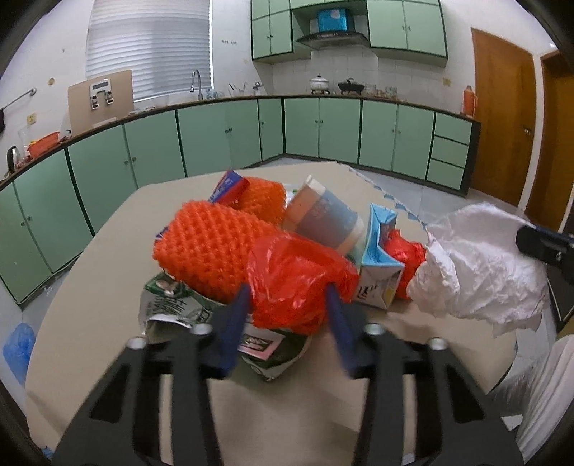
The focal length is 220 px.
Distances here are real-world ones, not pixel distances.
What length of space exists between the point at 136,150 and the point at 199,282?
1.54m

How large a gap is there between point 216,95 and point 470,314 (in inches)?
106.73

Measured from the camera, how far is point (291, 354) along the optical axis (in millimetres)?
138

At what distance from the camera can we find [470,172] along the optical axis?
149.8 centimetres

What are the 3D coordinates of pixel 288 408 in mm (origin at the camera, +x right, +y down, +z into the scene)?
(-1, 119, 118)

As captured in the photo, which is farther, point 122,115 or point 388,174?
point 388,174

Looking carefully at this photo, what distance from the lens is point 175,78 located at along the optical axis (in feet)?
5.13

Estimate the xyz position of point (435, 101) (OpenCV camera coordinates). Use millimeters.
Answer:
(1654, -1515, 1744)

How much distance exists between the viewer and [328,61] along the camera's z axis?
214.5cm

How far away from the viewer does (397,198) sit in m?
1.59

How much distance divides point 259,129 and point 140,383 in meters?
2.38

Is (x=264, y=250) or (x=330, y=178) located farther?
(x=330, y=178)

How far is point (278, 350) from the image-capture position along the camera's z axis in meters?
0.14

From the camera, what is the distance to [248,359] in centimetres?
12.8

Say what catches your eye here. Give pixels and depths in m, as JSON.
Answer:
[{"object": "blue carton", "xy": [380, 258], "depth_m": 0.175}, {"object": "bottle", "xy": [323, 219], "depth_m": 0.205}, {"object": "crumpled white bag", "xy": [477, 269], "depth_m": 0.102}, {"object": "red plastic bag", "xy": [298, 276], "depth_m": 0.120}]

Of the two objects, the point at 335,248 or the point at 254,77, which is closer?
the point at 335,248

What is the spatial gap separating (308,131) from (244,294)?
98.65 inches

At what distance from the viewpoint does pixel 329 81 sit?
2.29 m
